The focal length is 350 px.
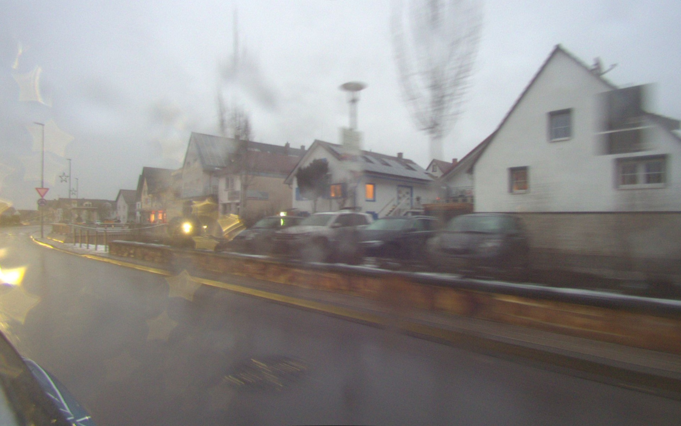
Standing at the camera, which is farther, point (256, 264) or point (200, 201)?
point (200, 201)

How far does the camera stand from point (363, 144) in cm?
852

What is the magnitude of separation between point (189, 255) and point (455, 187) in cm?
3135

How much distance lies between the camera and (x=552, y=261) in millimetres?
4749

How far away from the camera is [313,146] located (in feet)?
98.5

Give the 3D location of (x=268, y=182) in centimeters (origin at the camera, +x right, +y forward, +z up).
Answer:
(-749, 3962, 319)

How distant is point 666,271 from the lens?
3.87m

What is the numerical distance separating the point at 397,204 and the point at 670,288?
27.3m

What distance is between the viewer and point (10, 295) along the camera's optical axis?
709cm

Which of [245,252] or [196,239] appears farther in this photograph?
[196,239]

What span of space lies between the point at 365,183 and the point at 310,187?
4.41 m

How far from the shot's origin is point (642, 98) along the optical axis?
5.11 meters

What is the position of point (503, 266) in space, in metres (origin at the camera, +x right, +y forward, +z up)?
(2.41, 5.07, -0.76)

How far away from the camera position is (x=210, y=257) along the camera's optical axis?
8907mm

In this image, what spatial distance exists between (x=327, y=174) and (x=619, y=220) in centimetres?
2539

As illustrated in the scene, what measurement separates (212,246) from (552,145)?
1598 centimetres

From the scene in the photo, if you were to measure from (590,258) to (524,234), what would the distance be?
86cm

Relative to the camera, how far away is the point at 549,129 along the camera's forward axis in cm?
1703

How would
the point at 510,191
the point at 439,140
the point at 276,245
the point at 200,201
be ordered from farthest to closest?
the point at 200,201
the point at 510,191
the point at 276,245
the point at 439,140

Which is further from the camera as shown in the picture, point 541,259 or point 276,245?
point 276,245

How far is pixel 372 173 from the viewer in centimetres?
2827

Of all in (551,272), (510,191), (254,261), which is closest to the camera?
(551,272)

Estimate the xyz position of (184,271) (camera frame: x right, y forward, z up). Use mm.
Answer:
(-4078, 9555, -1564)
